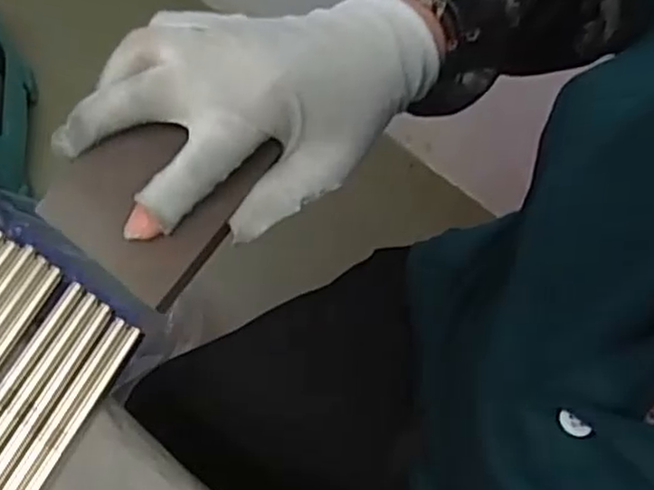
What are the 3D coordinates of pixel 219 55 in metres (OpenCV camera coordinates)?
(-0.044, -0.075, 0.280)

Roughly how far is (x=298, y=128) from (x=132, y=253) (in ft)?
0.275

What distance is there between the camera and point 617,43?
1.267 feet

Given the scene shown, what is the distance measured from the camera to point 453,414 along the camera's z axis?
37.2 cm

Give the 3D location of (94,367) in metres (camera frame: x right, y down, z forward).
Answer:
(-0.099, 0.052, 0.283)

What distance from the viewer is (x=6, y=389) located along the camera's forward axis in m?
0.273

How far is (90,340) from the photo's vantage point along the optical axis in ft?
0.938

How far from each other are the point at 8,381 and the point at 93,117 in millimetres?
116

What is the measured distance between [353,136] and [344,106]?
1.3 centimetres

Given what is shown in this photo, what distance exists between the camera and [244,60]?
279mm

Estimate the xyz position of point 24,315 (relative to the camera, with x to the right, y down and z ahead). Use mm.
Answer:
(-131, 31, 285)

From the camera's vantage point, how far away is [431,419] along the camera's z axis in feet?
1.413

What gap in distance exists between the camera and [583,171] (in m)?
0.270

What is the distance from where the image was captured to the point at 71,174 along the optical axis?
0.291 meters

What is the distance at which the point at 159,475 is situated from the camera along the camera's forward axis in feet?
0.912

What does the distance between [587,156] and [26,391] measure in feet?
0.771
